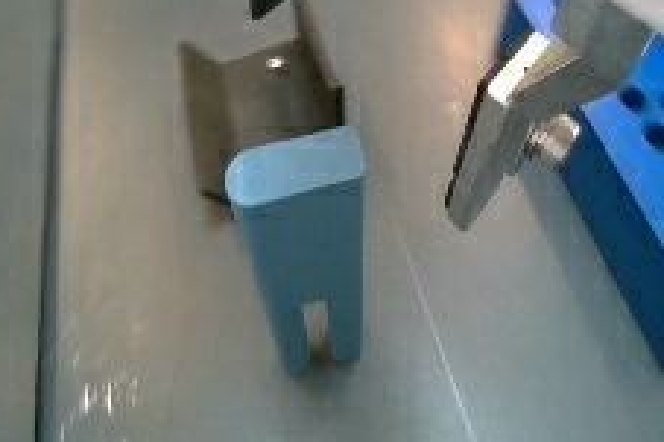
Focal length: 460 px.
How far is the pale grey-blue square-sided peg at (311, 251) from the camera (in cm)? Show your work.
True size ~ 4.7 cm
Opposite edges: (254, 266), (362, 239)
Apparent size = sqrt((362 - 254)**2 + (266 - 239)**2) = 111 px
Distance from the camera = focal length * true size / apparent size = 460 * 4.7 / 111 = 19.5 cm
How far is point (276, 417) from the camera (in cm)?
27.9
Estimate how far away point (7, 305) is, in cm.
29.4
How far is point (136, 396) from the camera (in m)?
0.288
